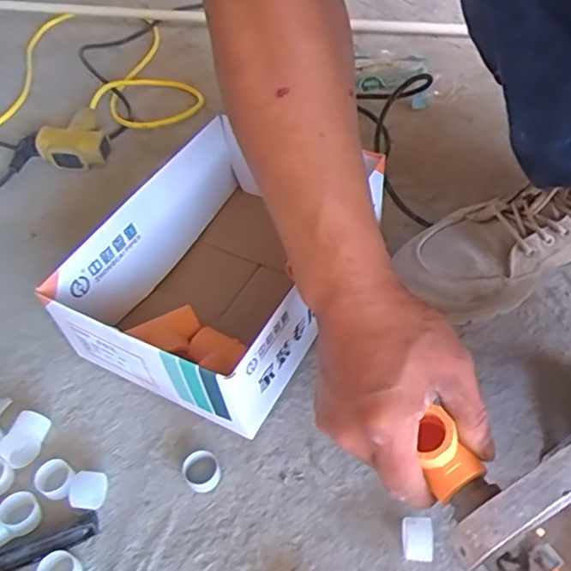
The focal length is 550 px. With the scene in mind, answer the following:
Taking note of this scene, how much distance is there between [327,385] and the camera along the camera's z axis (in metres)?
0.328

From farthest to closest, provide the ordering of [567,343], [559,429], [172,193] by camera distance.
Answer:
1. [172,193]
2. [567,343]
3. [559,429]

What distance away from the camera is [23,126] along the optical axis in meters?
0.810

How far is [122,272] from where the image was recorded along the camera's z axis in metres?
0.513

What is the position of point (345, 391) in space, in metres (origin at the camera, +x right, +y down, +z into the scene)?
(0.034, 0.060, 0.309)

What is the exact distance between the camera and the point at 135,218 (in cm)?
51.1

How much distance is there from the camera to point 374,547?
397mm

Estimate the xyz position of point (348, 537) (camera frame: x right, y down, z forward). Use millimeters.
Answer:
(46, 186, 402)

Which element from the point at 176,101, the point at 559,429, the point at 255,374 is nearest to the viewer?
the point at 255,374

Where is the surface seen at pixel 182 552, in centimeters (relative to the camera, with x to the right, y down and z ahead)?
(-7.6, 19.8, 40.3)

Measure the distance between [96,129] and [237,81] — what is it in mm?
453

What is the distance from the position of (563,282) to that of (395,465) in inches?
13.32

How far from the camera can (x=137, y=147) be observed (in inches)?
28.50

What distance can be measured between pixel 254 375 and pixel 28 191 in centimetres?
44.9

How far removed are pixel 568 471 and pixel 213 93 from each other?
0.691 meters

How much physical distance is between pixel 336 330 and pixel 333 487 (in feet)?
0.550

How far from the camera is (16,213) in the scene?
661mm

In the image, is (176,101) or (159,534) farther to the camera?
(176,101)

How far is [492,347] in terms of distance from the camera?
0.499 meters

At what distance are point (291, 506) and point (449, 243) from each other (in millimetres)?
270

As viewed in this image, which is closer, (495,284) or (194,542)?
(194,542)

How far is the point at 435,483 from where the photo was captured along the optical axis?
314 millimetres

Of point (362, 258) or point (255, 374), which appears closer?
point (362, 258)
